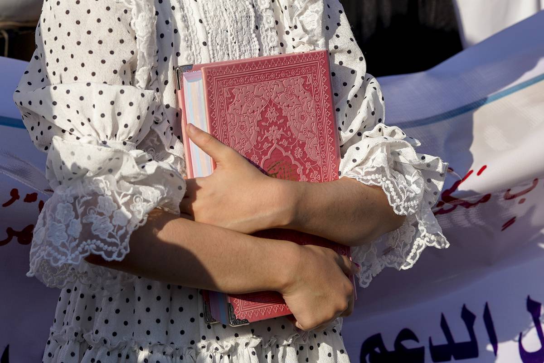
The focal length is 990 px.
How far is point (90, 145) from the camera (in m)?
0.803
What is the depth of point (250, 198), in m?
0.834
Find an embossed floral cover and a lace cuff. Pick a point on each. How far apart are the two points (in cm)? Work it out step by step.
Embossed floral cover: pixel (271, 141), depth: about 88.1 cm
Lace cuff: pixel (402, 196), depth: about 90.0 cm
Gap across the image: about 12.9 cm
Depth gap = 90.0 - 88.1 = 1.9 cm
Total distance = sqrt(gap across the image^2 + depth gap^2) = sqrt(12.9^2 + 1.9^2) = 13.0 cm
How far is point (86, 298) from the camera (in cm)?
89.8
